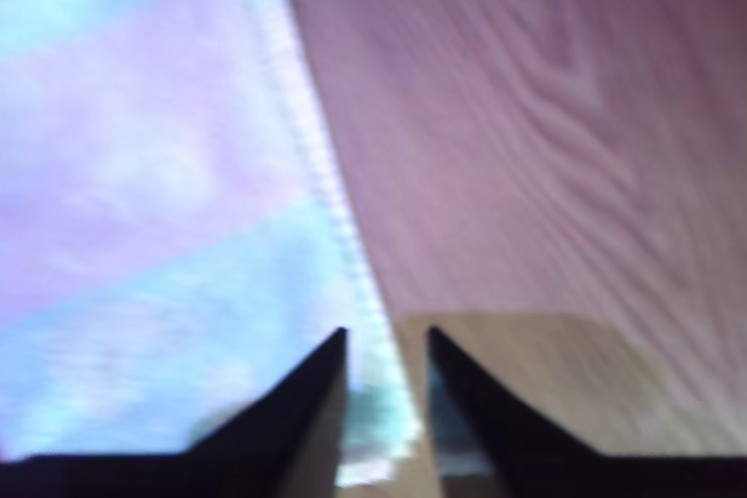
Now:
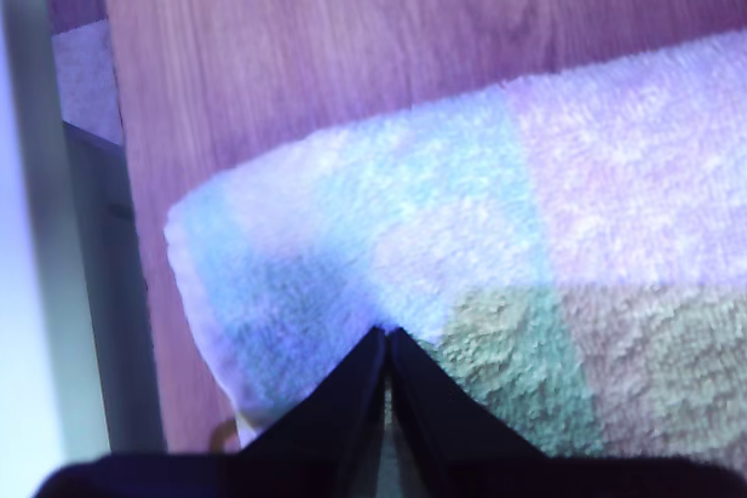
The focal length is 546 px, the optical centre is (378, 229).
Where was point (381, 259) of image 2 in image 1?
out of view
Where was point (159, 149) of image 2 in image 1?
out of view
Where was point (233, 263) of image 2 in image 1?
out of view
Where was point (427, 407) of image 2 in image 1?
on the gripper
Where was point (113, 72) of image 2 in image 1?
out of view
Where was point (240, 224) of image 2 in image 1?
out of view
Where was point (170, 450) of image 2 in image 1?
out of view
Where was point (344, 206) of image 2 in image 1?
out of view
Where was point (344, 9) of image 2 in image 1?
out of view
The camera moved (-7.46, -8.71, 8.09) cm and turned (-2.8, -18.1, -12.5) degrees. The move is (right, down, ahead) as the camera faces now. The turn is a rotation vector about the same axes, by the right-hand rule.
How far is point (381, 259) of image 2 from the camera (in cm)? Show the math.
Same point in image 1: out of view, so can't triangulate
Estimated depth ≈ 13.0 cm
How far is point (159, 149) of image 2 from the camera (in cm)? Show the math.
Same point in image 1: out of view, so can't triangulate
Estimated depth ≈ 15.2 cm
